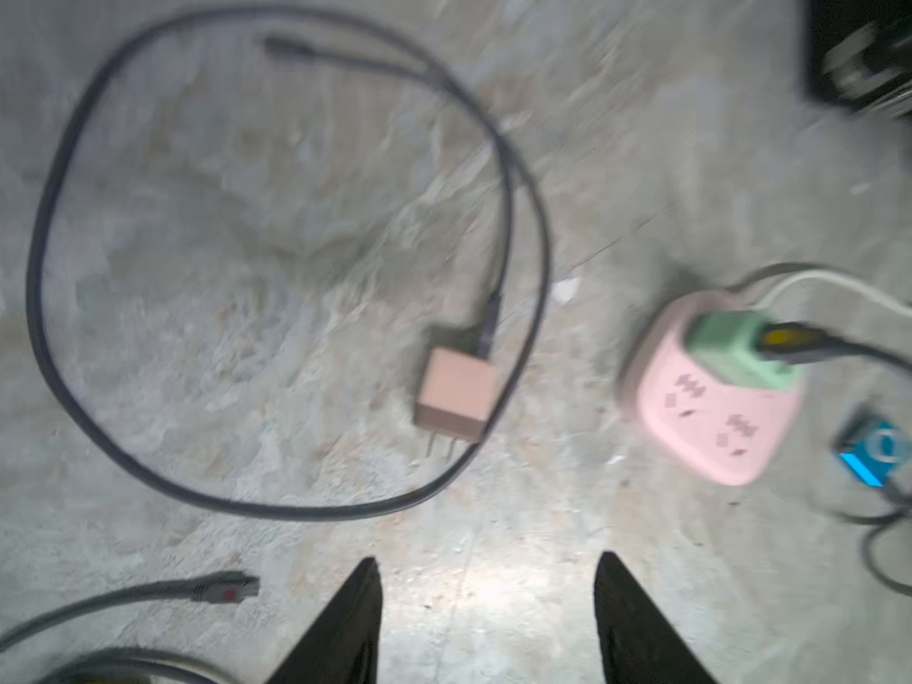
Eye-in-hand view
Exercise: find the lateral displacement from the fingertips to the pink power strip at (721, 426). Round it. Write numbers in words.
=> Six inches right.
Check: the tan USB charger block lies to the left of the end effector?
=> Yes.
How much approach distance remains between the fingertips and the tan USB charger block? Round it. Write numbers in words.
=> Five inches.
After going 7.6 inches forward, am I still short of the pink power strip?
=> No.
